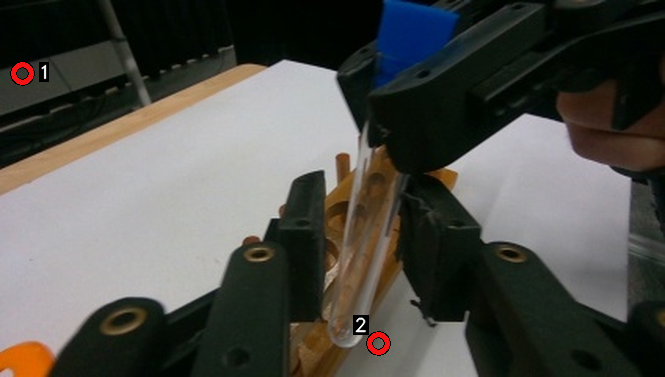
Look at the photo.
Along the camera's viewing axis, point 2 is 8.3 inches out.
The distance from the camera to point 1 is 51.8 inches.
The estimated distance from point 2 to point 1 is 68.6 inches.
